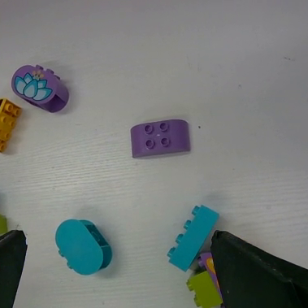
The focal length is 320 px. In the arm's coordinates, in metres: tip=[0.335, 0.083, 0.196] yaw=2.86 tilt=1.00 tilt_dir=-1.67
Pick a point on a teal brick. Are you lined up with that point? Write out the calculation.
Teal brick: pixel (193, 237)
Going straight down, the gripper lands at: (170, 233)
Gap right in the picture ≈ 0.025 m
Gap up in the picture ≈ -0.002 m
Picture right, in the arm's axes = (cos(yaw), sin(yaw)) = (cos(2.86), sin(2.86)) = (-0.961, 0.278)
Picture up, in the arm's axes = (-sin(yaw), cos(yaw)) = (-0.278, -0.961)
Move = gap right * picture right + gap up * picture up = 0.025 * (-0.961, 0.278) + (-0.002) * (-0.278, -0.961) = (-0.023, 0.009) m
New position = tip + move = (0.335, 0.083) + (-0.023, 0.009) = (0.312, 0.092) m
Distance to move = sqrt((-0.023)^2 + 0.009^2) = 0.025 m
Lined up (within 0.02 m)? 0.025 >= 0.02, so no
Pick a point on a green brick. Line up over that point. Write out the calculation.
Green brick: pixel (205, 288)
Going straight down, the gripper lands at: (170, 233)
Gap right in the picture ≈ 0.034 m
Gap up in the picture ≈ -0.050 m
Picture right, in the arm's axes = (cos(yaw), sin(yaw)) = (cos(2.86), sin(2.86)) = (-0.961, 0.278)
Picture up, in the arm's axes = (-sin(yaw), cos(yaw)) = (-0.278, -0.961)
Move = gap right * picture right + gap up * picture up = 0.034 * (-0.961, 0.278) + (-0.050) * (-0.278, -0.961) = (-0.019, 0.058) m
New position = tip + move = (0.335, 0.083) + (-0.019, 0.058) = (0.316, 0.141) m
Distance to move = sqrt((-0.019)^2 + 0.058^2) = 0.061 m
Lined up already (within 0.02 m)? 0.061 >= 0.02, so no
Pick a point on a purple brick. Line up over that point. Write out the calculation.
Purple brick: pixel (160, 137)
Going straight down, the gripper lands at: (170, 233)
Gap right in the picture ≈ -0.007 m
Gap up in the picture ≈ 0.098 m
Picture right, in the arm's axes = (cos(yaw), sin(yaw)) = (cos(2.86), sin(2.86)) = (-0.961, 0.278)
Picture up, in the arm's axes = (-sin(yaw), cos(yaw)) = (-0.278, -0.961)
Move = gap right * picture right + gap up * picture up = -0.007 * (-0.961, 0.278) + 0.098 * (-0.278, -0.961) = (-0.021, -0.096) m
New position = tip + move = (0.335, 0.083) + (-0.021, -0.096) = (0.314, -0.013) m
Distance to move = sqrt((-0.021)^2 + (-0.096)^2) = 0.098 m
Lined up already (within 0.02 m)? 0.098 >= 0.02, so no
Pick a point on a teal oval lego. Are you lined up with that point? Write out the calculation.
Teal oval lego: pixel (83, 245)
Going straight down, the gripper lands at: (170, 233)
Gap right in the picture ≈ -0.086 m
Gap up in the picture ≈ -0.012 m
Picture right, in the arm's axes = (cos(yaw), sin(yaw)) = (cos(2.86), sin(2.86)) = (-0.961, 0.278)
Picture up, in the arm's axes = (-sin(yaw), cos(yaw)) = (-0.278, -0.961)
Move = gap right * picture right + gap up * picture up = -0.086 * (-0.961, 0.278) + (-0.012) * (-0.278, -0.961) = (0.086, -0.012) m
New position = tip + move = (0.335, 0.083) + (0.086, -0.012) = (0.421, 0.071) m
Distance to move = sqrt(0.086^2 + (-0.012)^2) = 0.087 m
Lined up (within 0.02 m)? 0.087 >= 0.02, so no
